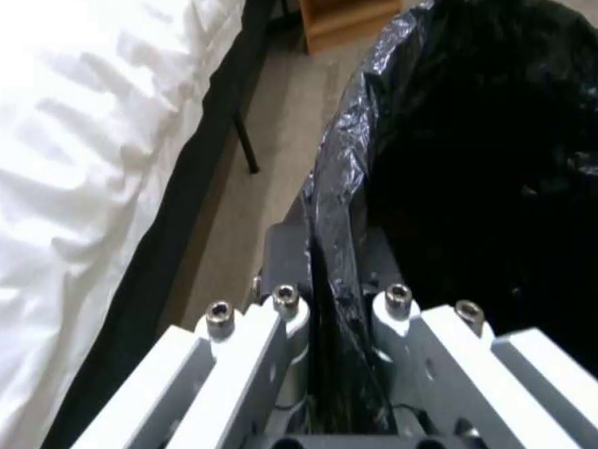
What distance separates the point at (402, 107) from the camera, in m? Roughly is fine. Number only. 0.15
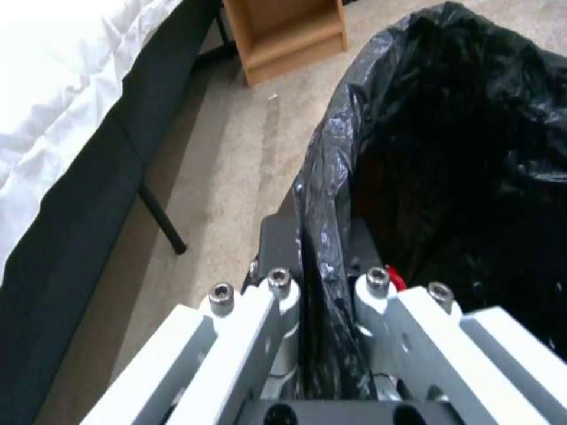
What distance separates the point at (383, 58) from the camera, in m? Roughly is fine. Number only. 0.12
